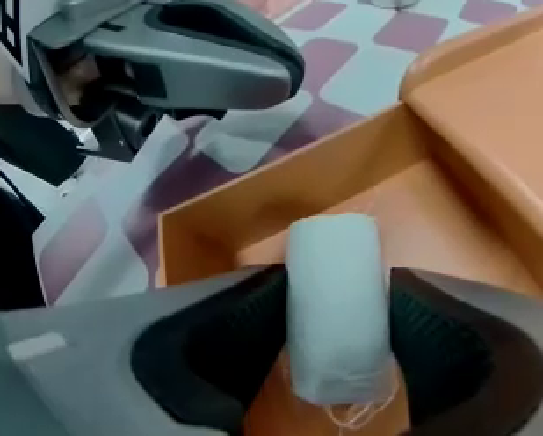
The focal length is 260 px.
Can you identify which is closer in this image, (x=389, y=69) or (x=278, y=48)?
(x=278, y=48)

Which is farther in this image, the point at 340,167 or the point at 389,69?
the point at 389,69

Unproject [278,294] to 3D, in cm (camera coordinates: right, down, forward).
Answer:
(0.2, 2.8, 10.1)

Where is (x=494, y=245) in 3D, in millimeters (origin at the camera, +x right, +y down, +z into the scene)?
(99, 19, 98)

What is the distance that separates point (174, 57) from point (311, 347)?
0.413ft

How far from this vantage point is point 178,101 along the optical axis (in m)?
0.123

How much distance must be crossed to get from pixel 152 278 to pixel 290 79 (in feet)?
0.491

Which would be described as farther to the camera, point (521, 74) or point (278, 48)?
point (278, 48)

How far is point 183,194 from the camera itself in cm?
20.2

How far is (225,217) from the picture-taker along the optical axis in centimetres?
13.0

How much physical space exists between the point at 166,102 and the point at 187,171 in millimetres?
90

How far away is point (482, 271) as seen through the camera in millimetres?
98

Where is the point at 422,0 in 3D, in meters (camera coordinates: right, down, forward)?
(0.177, -0.260, 0.214)

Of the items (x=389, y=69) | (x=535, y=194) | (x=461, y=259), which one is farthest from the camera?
(x=389, y=69)

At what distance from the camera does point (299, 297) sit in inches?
3.95

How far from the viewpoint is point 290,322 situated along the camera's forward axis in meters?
0.103

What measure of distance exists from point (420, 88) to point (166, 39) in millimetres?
116

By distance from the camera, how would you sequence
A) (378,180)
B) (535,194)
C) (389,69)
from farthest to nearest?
(389,69), (378,180), (535,194)

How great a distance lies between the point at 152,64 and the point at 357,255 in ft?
0.390

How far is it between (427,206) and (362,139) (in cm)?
5.1

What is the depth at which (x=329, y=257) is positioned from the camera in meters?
0.097

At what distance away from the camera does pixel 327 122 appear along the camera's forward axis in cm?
18.2

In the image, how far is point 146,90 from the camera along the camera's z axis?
0.392 ft
